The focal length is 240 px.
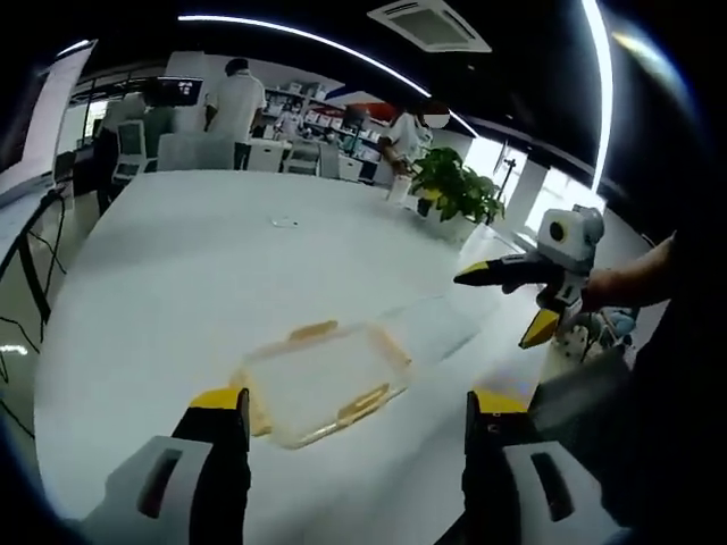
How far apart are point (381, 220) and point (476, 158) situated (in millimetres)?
6000

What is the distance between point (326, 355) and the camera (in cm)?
26.6

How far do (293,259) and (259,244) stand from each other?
7.8 cm

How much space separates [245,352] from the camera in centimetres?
23.1

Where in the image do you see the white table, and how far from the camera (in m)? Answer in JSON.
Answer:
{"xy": [170, 295], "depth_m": 0.246}

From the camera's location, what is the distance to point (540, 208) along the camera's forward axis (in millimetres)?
4162

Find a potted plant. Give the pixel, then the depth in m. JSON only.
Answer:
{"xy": [458, 187], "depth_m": 0.744}

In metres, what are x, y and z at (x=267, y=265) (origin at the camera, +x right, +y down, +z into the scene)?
(-0.152, -0.026, 0.377)

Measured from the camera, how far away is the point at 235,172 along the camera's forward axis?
33.47 inches

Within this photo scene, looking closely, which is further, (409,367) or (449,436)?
(409,367)

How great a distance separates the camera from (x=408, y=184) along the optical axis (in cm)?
104.9

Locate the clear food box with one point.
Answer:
[324, 380]

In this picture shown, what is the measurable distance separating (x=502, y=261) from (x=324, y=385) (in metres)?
0.26

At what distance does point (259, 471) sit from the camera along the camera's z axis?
13.5cm

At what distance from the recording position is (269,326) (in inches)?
10.80

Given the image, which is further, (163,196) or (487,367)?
(163,196)

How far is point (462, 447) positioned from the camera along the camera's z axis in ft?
0.66

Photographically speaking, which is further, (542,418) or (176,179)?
(176,179)

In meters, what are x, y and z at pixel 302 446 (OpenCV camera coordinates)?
(-0.050, 0.144, 0.169)

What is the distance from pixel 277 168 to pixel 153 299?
3.04 meters
